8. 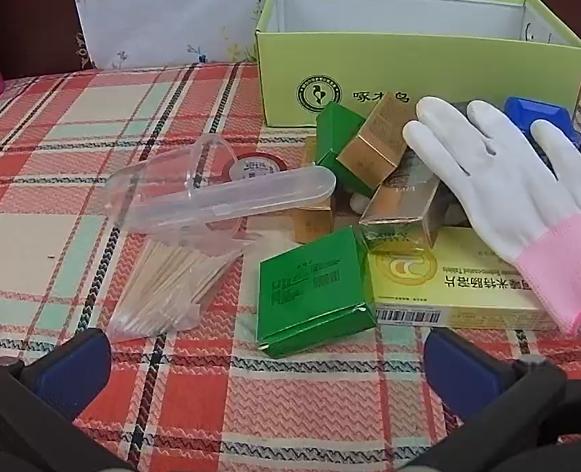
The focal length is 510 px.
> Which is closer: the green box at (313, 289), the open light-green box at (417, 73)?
The green box.
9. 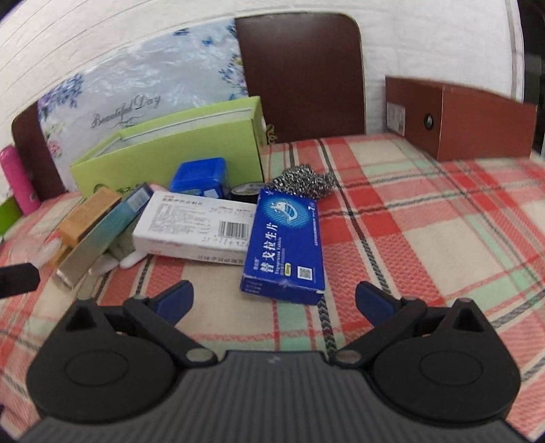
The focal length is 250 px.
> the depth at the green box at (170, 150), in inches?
10.6 in.
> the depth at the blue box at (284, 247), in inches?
7.1 in.
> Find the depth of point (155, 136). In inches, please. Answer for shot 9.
16.0 in.
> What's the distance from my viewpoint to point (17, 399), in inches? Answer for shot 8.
3.1 in.
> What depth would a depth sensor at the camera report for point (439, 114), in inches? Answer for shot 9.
10.5 in.
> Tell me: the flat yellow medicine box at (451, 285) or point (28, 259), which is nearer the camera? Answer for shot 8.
The flat yellow medicine box at (451, 285).
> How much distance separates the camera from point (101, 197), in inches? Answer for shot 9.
9.3 in.
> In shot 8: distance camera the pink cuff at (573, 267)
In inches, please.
10.0 in.
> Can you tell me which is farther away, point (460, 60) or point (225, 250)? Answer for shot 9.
Point (460, 60).
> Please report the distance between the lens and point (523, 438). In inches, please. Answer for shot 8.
3.0 in.
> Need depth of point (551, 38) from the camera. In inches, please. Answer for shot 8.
16.4 in.
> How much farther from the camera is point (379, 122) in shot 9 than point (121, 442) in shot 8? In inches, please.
8.8 in.
